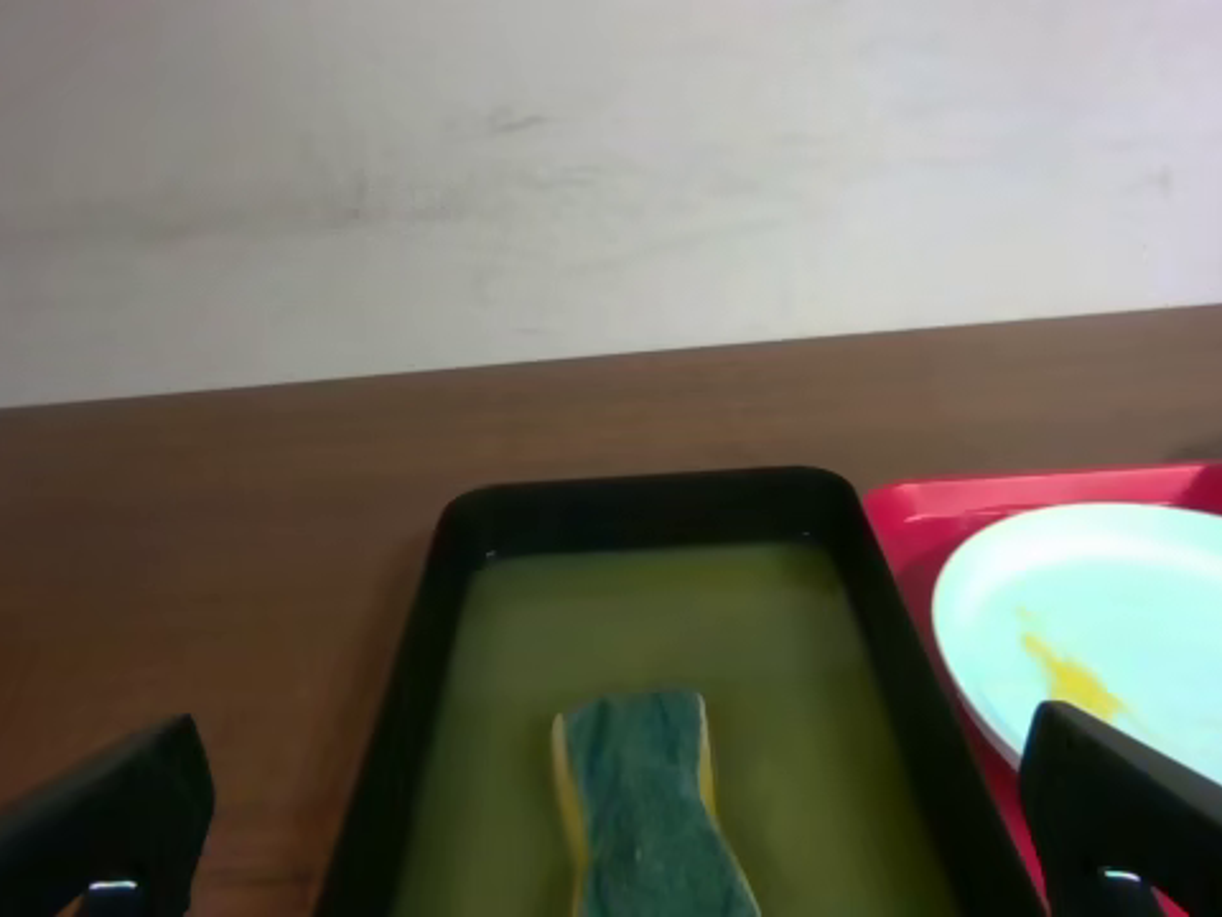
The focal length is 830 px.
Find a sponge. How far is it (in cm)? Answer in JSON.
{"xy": [655, 864], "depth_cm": 23.3}
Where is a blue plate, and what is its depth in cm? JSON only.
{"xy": [1174, 620], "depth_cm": 33.6}
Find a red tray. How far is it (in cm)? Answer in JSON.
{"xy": [927, 513], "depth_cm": 41.1}
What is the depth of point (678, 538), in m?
0.403
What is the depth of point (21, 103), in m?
0.527
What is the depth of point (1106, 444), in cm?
46.8
